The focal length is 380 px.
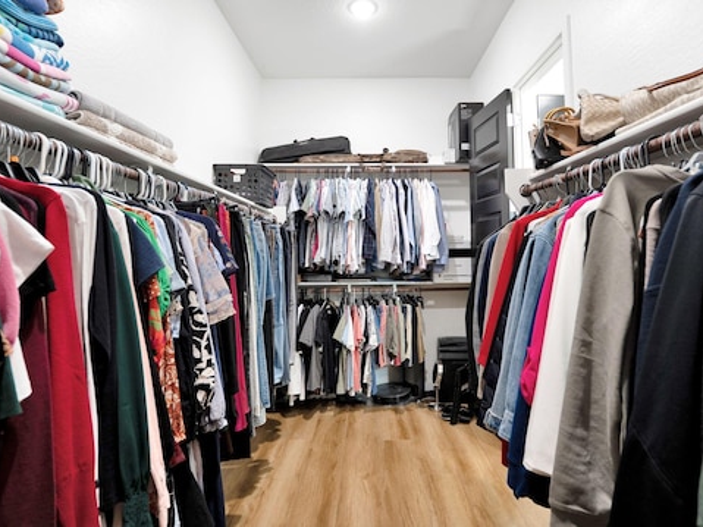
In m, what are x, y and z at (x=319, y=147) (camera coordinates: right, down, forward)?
(-0.27, -1.01, 3.30)

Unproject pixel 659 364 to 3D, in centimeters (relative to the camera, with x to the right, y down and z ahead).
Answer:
(44, 14, 51)

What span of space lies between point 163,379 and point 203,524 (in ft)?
1.38

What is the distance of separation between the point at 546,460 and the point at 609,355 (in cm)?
27

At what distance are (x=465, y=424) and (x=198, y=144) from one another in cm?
266

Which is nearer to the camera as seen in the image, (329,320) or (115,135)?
(115,135)

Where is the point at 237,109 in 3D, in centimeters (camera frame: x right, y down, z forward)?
(-92, -125, 311)

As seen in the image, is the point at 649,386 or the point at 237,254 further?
the point at 237,254

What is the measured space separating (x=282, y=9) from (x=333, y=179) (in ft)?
4.03

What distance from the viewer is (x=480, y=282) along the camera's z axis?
140 centimetres

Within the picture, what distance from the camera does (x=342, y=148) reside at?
10.9 feet

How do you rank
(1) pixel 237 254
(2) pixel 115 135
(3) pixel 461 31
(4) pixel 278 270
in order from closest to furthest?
(2) pixel 115 135, (1) pixel 237 254, (4) pixel 278 270, (3) pixel 461 31

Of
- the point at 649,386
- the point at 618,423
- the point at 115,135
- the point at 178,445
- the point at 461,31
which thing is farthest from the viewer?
the point at 461,31

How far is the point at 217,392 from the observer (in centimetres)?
108

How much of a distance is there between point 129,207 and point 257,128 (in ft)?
9.60

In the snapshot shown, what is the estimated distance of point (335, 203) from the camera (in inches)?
121

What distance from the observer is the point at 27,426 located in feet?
1.92

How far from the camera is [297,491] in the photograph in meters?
1.90

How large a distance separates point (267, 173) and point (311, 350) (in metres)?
1.41

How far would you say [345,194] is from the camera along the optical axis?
122 inches

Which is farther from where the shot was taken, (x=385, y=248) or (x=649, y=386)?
(x=385, y=248)

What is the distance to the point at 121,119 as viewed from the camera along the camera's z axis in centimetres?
139

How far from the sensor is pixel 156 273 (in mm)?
872
